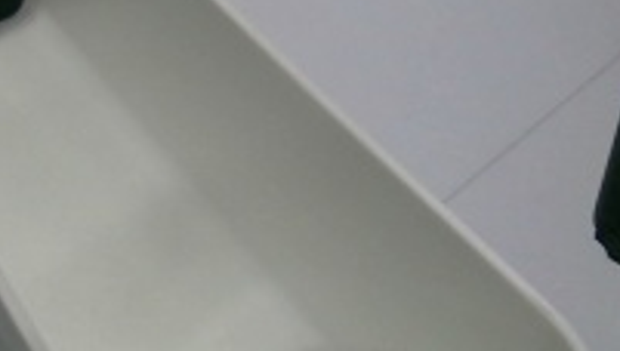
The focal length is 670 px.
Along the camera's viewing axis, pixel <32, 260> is 0.227 meters out.
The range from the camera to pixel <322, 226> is 0.204 meters.
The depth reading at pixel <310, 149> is 0.189 meters.
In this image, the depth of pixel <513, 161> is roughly 0.310 meters.
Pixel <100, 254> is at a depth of 0.234 meters.
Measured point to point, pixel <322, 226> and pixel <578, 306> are 0.127 meters apart.
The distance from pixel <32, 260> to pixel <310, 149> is 0.111 meters.
